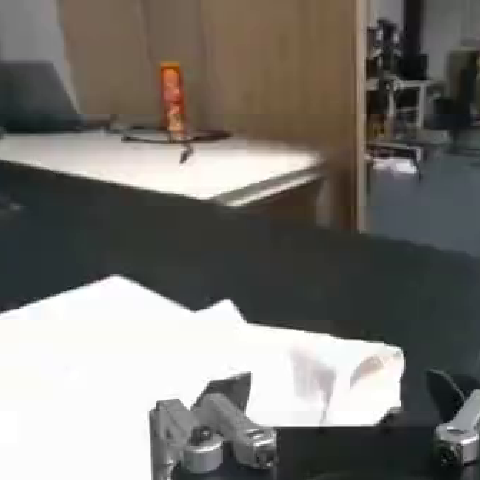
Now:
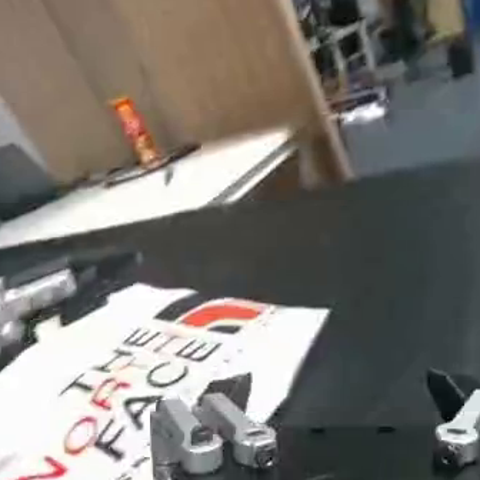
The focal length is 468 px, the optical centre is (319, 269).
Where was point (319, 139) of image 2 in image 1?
[345, 175]
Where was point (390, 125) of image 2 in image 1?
[417, 187]
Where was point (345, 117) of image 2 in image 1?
[376, 162]
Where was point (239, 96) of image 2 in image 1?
[285, 105]
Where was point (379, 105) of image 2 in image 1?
[413, 163]
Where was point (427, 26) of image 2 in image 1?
out of view
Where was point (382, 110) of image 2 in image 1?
[414, 170]
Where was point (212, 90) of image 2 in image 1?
[262, 90]
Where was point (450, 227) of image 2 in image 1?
[446, 327]
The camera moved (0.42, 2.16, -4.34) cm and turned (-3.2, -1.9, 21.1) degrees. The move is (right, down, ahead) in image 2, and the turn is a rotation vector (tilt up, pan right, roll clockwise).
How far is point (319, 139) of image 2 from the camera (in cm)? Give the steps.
In image 1: (345, 175)
Lens distortion: small
With the camera's turn undone = (345, 175) rotated by (3.2, 1.9, -21.1) degrees = (320, 142)
Shift in y = 142 - 139 = 3 px, too small to triangulate
Depth by eye ≈ 125.3 cm
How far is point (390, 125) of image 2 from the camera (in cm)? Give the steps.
In image 1: (417, 187)
Lens distortion: small
With the camera's turn undone = (417, 187) rotated by (3.2, 1.9, -21.1) degrees = (393, 126)
Shift in x = 393 - 390 = 3 px, too small to triangulate
Depth by eye ≈ 432.7 cm
